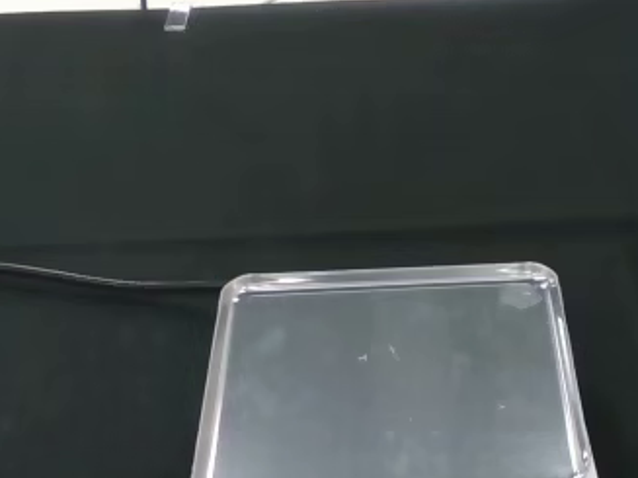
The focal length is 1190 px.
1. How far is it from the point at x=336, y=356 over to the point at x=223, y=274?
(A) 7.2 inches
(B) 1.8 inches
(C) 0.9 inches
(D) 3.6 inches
(A) 7.2 inches
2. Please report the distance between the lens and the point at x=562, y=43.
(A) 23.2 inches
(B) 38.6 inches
(B) 38.6 inches
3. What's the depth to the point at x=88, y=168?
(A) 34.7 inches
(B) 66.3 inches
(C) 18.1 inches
(A) 34.7 inches
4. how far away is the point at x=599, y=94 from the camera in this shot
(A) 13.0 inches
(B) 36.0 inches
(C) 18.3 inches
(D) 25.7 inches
(B) 36.0 inches
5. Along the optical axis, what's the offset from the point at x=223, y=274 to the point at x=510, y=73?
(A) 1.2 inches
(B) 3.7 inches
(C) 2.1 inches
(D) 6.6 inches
(D) 6.6 inches
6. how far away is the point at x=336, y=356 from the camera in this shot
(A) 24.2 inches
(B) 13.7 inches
(A) 24.2 inches
